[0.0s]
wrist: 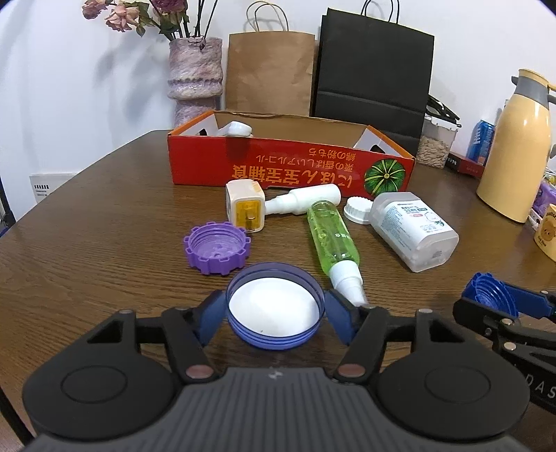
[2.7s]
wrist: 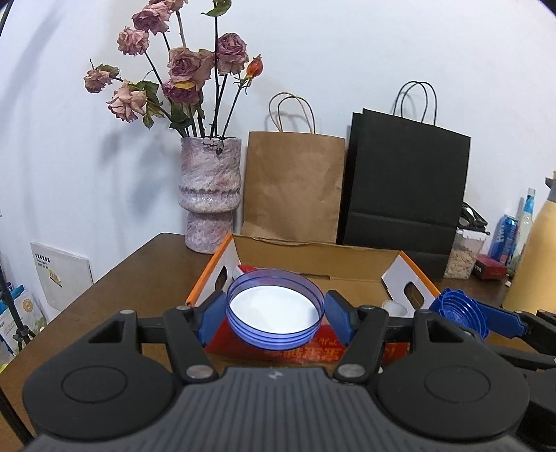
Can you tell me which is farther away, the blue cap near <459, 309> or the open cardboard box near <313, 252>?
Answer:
the open cardboard box
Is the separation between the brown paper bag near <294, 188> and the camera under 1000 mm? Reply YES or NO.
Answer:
YES
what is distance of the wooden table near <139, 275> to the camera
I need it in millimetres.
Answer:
416 mm
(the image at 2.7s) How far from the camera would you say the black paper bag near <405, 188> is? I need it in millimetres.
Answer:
447 mm
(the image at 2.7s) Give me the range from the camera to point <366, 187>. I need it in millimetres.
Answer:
456 mm
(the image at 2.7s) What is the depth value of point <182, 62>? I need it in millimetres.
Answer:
313 mm
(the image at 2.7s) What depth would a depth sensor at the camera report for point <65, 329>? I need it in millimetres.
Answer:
249 mm
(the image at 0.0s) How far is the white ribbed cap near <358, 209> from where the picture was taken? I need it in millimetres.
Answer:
281 mm
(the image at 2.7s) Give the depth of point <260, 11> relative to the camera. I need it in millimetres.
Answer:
442 mm
